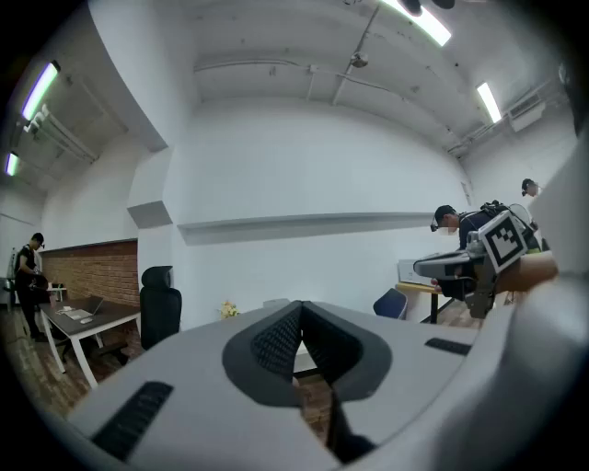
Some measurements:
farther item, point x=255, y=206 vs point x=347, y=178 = point x=347, y=178
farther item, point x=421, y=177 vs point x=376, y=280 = point x=421, y=177
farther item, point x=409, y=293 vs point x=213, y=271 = point x=409, y=293
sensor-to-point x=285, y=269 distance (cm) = 112.4
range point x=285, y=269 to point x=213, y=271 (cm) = 60.2
